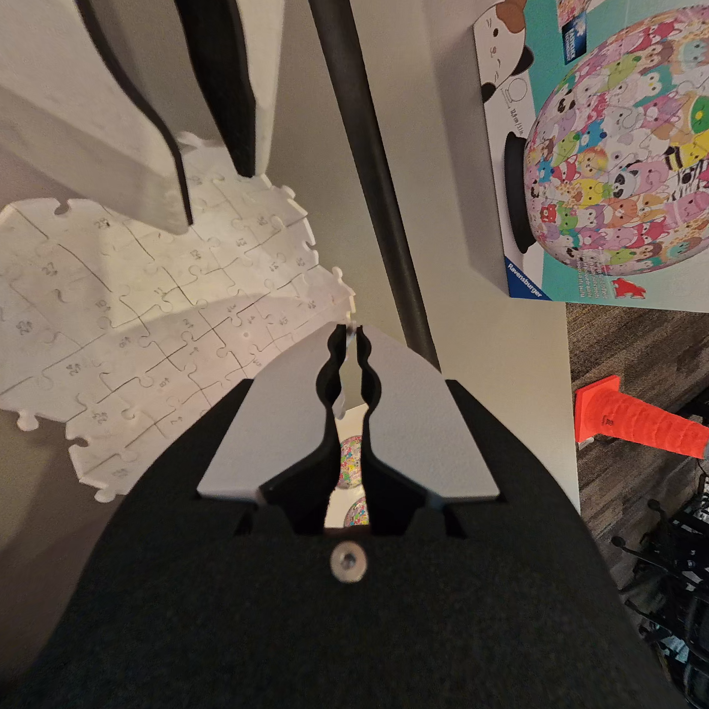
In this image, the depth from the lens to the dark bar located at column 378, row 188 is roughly 19.9 centimeters.
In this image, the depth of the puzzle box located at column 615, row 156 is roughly 16.5 centimeters.
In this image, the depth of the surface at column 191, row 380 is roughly 16.1 centimeters.
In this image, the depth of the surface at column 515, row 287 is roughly 25.8 centimeters.
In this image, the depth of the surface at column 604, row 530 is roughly 196.7 centimeters.
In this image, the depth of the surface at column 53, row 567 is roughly 17.3 centimeters.
